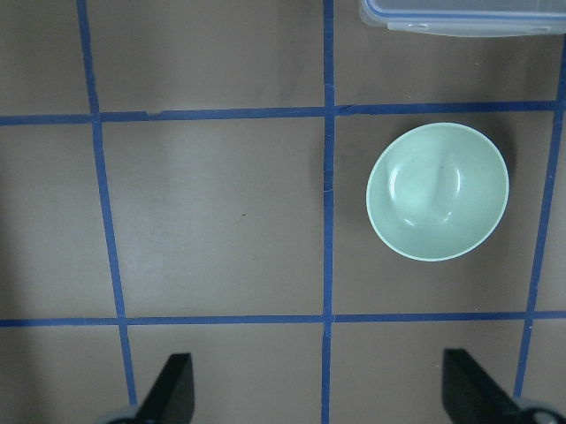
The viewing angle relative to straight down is 15 degrees.
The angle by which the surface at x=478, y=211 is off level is 65 degrees.
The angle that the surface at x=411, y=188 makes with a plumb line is 89 degrees.
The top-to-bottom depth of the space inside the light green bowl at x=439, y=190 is 0.052 metres.
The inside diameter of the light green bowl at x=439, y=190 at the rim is 0.126 metres.
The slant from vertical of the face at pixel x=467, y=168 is 35 degrees.
